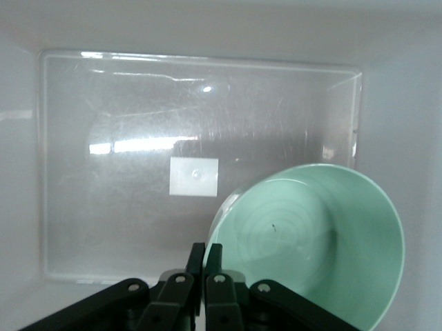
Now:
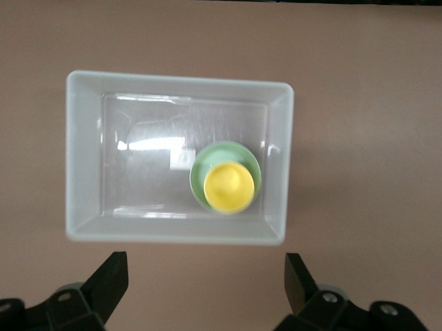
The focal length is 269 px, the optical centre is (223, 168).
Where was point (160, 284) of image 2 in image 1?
out of view
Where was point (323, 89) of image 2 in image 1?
out of view
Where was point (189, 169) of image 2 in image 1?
[206, 197]
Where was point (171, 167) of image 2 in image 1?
[172, 192]
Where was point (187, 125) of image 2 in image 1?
[203, 112]
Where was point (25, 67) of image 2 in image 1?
out of view
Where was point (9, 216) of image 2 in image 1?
out of view
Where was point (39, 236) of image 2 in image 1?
out of view
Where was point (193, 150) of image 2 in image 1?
[214, 159]
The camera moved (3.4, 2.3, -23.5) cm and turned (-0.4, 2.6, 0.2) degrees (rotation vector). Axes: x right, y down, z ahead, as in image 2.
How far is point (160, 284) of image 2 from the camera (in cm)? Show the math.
Same point in image 1: out of view, so can't triangulate
Depth ≈ 50.1 cm
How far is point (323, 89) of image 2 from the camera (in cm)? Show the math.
Same point in image 1: out of view, so can't triangulate
Depth ≈ 49.5 cm
